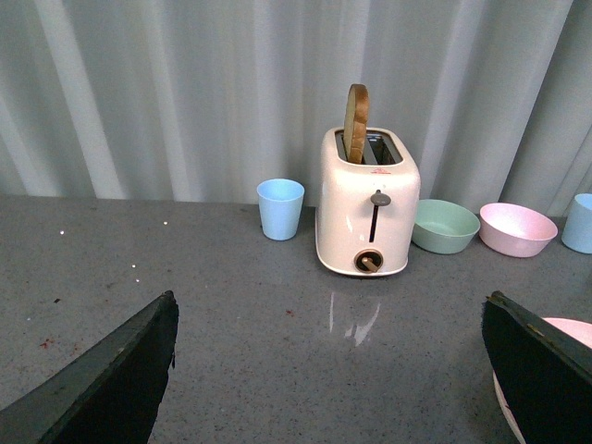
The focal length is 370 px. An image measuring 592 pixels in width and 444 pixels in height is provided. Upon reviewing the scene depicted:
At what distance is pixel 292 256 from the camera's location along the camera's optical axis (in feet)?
1.942

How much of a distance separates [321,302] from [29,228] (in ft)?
1.713

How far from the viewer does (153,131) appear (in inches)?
26.87

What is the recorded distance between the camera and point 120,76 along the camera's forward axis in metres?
0.630

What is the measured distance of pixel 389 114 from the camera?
666mm

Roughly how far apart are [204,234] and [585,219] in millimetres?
639

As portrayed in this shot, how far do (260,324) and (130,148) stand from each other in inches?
17.72

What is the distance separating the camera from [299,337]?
1.483 ft

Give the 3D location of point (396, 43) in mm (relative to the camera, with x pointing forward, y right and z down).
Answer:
(599, 165, -302)

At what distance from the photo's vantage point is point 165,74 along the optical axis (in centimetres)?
58.9

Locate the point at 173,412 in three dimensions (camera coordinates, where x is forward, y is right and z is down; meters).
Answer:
(0.364, -0.121, 0.183)

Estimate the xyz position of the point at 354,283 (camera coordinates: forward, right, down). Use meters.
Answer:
(0.542, 0.087, 0.082)

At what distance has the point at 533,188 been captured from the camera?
2.284ft

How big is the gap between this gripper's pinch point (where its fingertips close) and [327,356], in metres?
0.352

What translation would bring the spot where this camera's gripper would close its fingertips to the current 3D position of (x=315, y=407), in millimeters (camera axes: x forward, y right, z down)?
(272, 12, 161)

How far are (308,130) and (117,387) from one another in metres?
0.647

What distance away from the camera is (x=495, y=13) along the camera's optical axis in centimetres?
56.3

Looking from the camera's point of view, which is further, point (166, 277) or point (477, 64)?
point (477, 64)

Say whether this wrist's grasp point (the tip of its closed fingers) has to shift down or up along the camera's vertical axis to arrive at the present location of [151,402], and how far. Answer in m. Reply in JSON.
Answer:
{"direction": "down", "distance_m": 0.019}

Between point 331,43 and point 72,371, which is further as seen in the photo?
point 331,43

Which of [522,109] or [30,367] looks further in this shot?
[522,109]

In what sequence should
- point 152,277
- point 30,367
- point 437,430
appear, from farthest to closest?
point 152,277 > point 30,367 > point 437,430

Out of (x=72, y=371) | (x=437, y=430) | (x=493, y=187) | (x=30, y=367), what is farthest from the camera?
(x=493, y=187)

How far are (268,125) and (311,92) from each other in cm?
9.4

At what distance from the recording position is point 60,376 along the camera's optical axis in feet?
0.219

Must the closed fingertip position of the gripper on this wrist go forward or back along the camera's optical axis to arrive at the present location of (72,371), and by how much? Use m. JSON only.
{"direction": "back", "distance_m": 0.034}

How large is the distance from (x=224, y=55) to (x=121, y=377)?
626 mm
